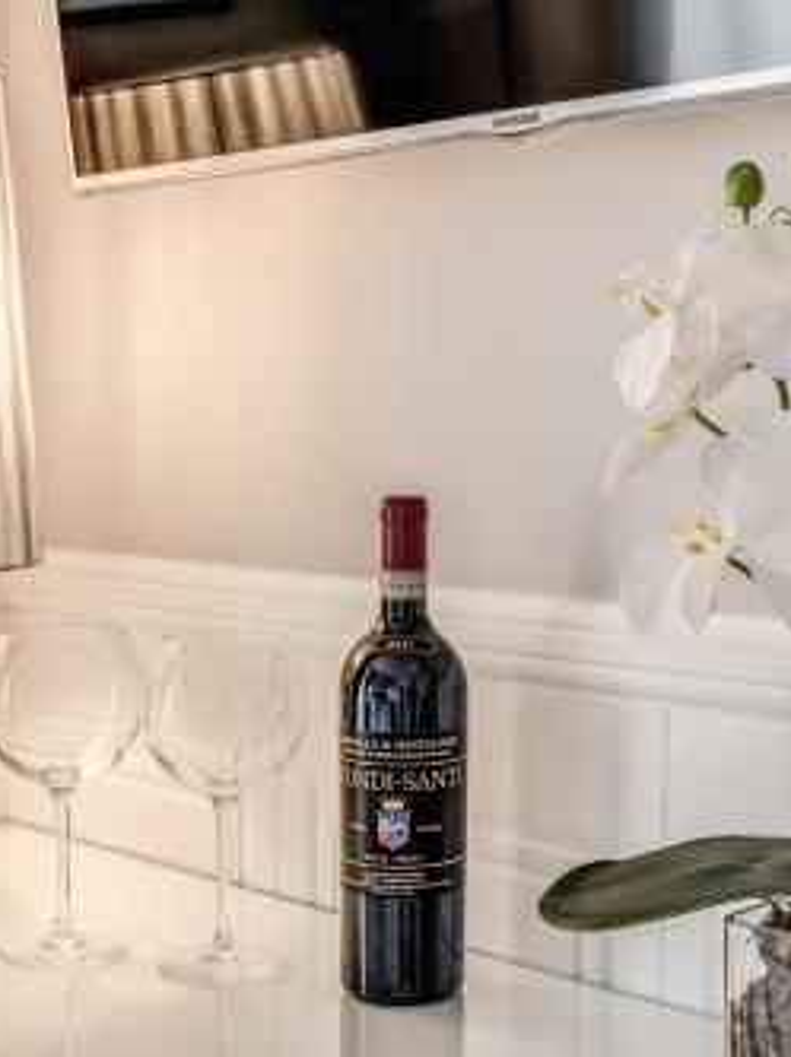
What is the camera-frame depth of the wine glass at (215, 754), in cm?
134.4
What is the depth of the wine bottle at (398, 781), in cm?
120.9
